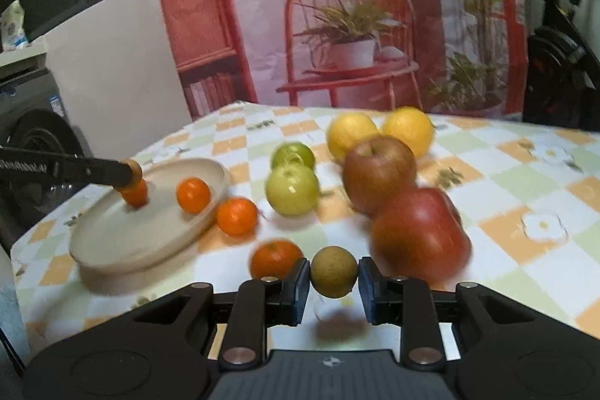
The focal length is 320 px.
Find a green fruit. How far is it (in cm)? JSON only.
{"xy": [292, 185], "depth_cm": 26.0}
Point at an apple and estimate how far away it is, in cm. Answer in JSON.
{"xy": [379, 166], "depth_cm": 23.4}
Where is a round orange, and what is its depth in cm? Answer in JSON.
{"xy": [193, 192], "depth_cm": 28.7}
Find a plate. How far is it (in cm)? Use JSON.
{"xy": [115, 239], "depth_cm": 28.3}
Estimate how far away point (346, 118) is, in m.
0.33
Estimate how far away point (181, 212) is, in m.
0.31
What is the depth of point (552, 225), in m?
0.21
